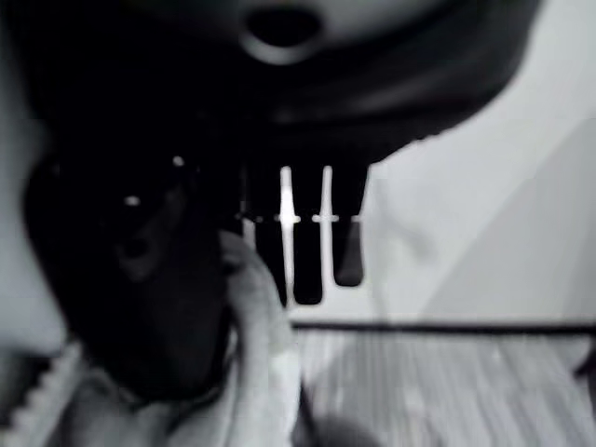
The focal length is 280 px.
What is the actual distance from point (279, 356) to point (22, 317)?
65 millimetres

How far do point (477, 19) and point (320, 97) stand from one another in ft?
0.150

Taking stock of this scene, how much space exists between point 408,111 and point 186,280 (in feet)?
0.283

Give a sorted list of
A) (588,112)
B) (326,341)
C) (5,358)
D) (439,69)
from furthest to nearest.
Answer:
(326,341) > (588,112) > (439,69) > (5,358)

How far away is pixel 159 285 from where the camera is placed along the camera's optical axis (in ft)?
0.209

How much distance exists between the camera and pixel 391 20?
7.6 cm

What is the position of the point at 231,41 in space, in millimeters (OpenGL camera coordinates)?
(-16, 47, -70)

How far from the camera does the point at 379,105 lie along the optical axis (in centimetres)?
9.2

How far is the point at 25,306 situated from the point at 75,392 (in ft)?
0.087

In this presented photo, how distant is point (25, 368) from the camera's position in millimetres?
63

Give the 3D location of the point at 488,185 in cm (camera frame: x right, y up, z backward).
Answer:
(36.6, 9.0, -53.9)

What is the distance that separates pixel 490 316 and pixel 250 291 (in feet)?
2.561

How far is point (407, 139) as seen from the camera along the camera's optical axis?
0.276 feet

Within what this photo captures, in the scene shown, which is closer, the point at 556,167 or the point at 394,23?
the point at 394,23

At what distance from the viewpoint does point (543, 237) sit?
22.08 inches

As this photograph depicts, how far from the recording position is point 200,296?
74 millimetres

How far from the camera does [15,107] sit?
0.050m

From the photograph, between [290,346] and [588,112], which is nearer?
[290,346]

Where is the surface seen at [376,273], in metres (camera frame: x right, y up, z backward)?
(0.195, -0.100, -0.689)

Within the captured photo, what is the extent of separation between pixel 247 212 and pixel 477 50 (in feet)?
0.293

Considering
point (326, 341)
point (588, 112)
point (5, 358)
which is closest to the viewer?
point (5, 358)

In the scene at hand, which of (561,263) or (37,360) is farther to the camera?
(561,263)

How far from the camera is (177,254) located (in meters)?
0.066
